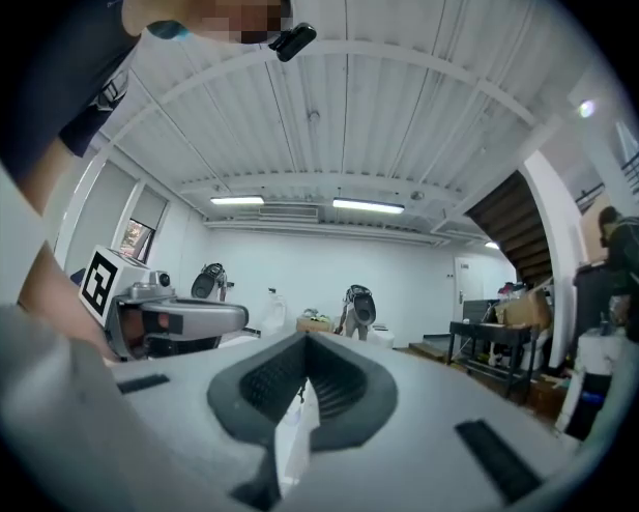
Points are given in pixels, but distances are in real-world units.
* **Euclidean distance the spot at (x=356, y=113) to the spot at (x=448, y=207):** 2.4 m
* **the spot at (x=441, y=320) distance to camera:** 3.0 m
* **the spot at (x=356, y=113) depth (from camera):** 1.3 m
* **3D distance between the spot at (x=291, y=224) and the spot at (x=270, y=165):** 1.3 m
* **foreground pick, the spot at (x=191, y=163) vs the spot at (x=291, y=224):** the spot at (x=191, y=163)
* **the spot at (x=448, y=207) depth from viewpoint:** 2.4 m
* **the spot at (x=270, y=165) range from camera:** 2.1 m
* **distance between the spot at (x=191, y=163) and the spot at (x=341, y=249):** 3.4 m
